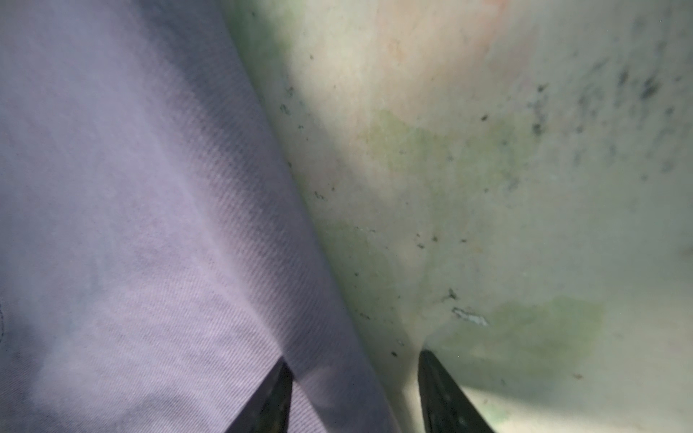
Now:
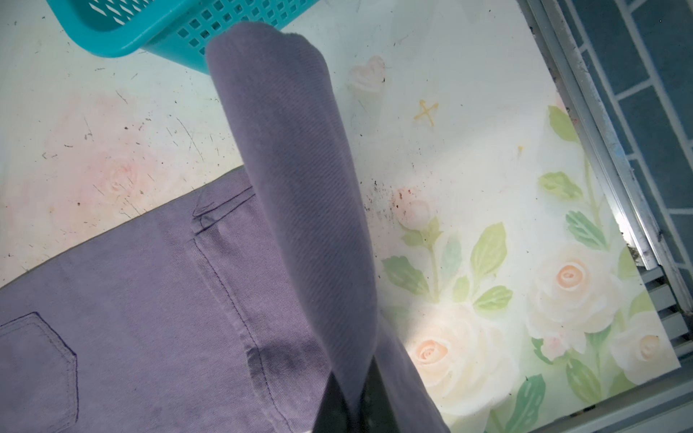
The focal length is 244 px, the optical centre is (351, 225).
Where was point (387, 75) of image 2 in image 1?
out of view
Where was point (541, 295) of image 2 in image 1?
out of view
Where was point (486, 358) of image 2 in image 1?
out of view
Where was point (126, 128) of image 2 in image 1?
out of view
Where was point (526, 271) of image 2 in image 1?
out of view
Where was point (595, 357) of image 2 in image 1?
out of view
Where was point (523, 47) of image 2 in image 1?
out of view
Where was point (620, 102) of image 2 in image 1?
out of view
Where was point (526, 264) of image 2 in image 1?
out of view
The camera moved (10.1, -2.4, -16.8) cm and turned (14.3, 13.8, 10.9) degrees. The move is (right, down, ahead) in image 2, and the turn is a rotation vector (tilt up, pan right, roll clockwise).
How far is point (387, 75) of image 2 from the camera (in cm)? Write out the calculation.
In image 1: out of view, so can't triangulate
Estimated depth ≈ 24.2 cm
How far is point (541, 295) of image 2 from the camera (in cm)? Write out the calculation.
In image 1: out of view, so can't triangulate
Estimated depth ≈ 23.8 cm
